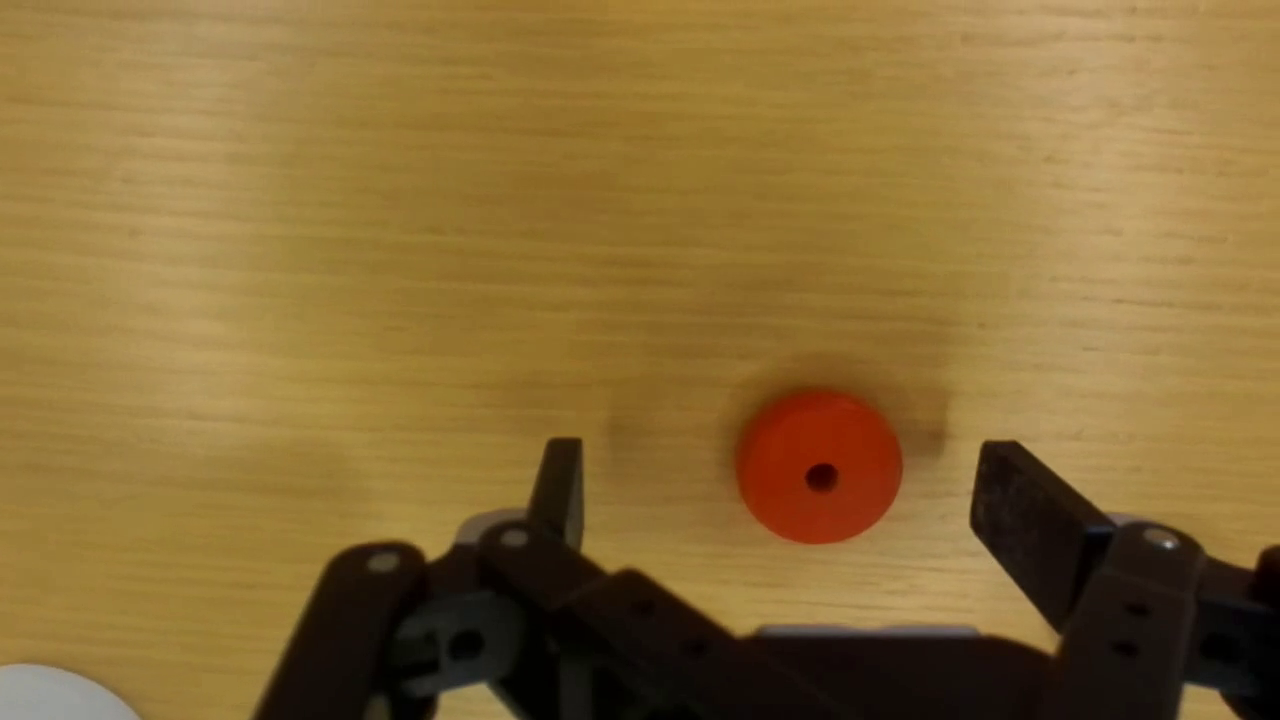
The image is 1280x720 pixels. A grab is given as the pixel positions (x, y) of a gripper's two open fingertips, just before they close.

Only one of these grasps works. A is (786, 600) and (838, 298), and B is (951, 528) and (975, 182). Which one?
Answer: A

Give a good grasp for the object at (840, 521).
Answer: [[697, 507], [936, 412]]

